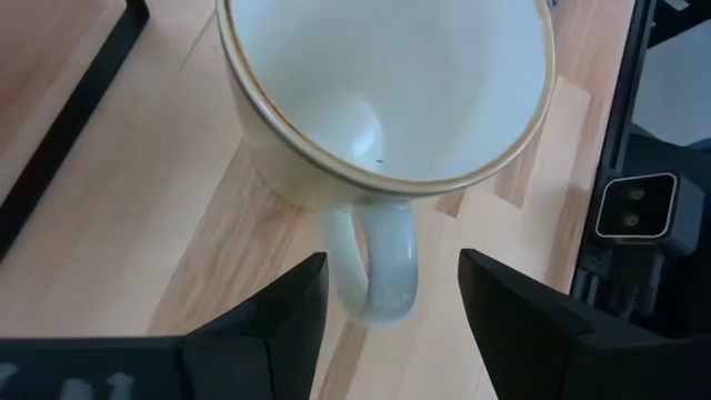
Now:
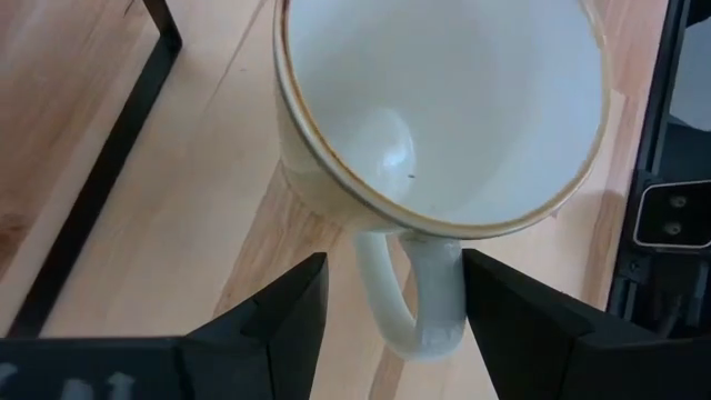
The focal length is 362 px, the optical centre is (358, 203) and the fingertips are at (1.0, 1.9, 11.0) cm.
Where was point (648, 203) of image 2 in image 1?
[609, 197]
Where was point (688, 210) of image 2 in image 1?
[645, 202]
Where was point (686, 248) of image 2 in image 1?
[642, 238]
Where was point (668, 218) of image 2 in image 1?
[627, 210]
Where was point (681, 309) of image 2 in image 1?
[637, 298]
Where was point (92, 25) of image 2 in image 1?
out of view
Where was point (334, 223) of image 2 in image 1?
[295, 204]
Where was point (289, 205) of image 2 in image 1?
[250, 181]
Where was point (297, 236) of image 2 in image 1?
[257, 212]
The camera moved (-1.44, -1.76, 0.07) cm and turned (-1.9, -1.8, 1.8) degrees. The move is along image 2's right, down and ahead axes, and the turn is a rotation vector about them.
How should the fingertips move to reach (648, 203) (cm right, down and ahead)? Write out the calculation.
Match in image 1: (609, 197)
Lens distortion: small
Without the rotation = (609, 197) rotated by (1.9, 1.8, -1.8) degrees = (626, 176)
Parallax in y = 176 − 203 = -27 px
Pixels from centre = 176 − 203 = -27 px
Depth = (focal length × move down − pixels from centre × move ahead) / parallax = (362 × (-1.76) − (-27) × 0.07) / (-27) = (-637.12 − (-1.89)) / (-27) = -635.23 / (-27) = 23.5 cm
Right of the camera ≈ 19.1 cm
Down from the camera ≈ 0.0 cm
From the fingertips = (right, down, depth) − fingertips = (19.1, 0.0, 23.5) − (1.0, 1.9, 11.0) = (18.1, -1.9, 12.5) cm
Would the fingertips close on that exact spot? no
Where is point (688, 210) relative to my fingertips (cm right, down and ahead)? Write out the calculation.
Match in image 1: (645, 202)
Lens distortion: small
Without the rotation = (645, 202) rotated by (1.9, 1.8, -1.8) degrees = (664, 180)
Parallax in y = 180 − 210 = -30 px
Pixels from centre = 180 − 203 = -23 px
Depth = (focal length × move down − pixels from centre × move ahead) / parallax = (362 × (-1.76) − (-23) × 0.07) / (-30) = (-637.12 − (-1.61)) / (-30) = -635.51 / (-30) = 21.2 cm
Right of the camera ≈ 19.6 cm
Down from the camera ≈ 0.4 cm
From the fingertips = (right, down, depth) − fingertips = (19.6, 0.4, 21.2) − (1.0, 1.9, 11.0) = (18.6, -1.5, 10.2) cm
Would the fingertips close on that exact spot? no
